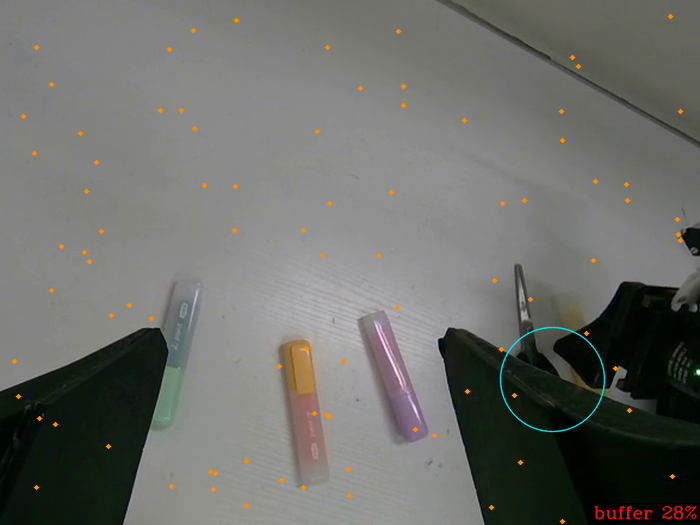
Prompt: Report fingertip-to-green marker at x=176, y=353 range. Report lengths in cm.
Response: 24.3

